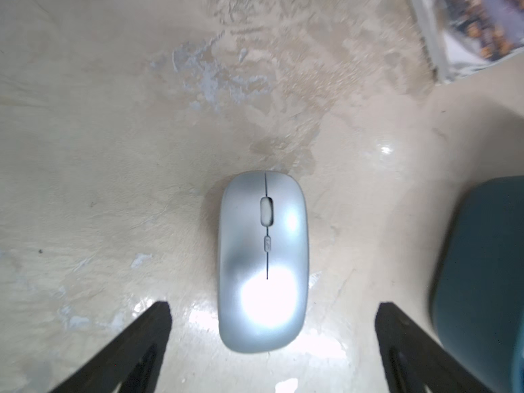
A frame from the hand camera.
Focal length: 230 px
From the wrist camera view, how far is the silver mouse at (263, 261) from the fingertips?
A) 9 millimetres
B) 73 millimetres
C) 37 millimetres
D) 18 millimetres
C) 37 millimetres
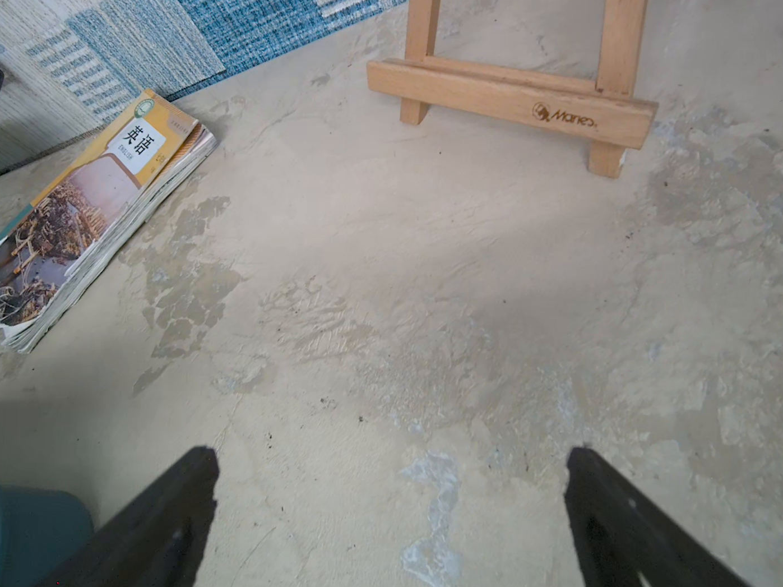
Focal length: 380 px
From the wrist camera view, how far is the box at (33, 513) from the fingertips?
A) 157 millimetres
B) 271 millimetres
B) 271 millimetres
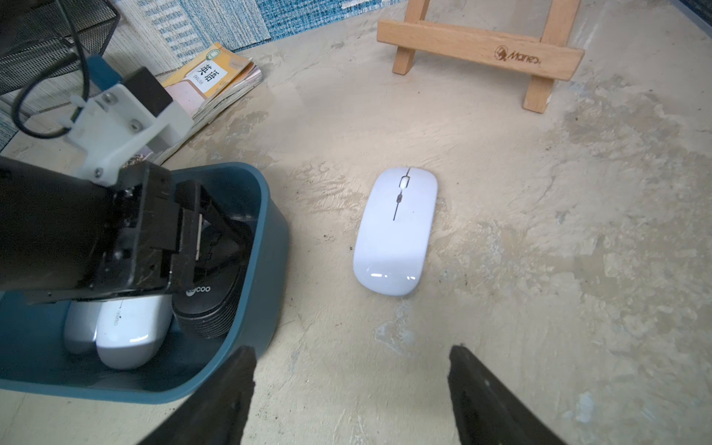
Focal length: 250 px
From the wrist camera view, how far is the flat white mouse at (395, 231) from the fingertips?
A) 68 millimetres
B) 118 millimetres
B) 118 millimetres
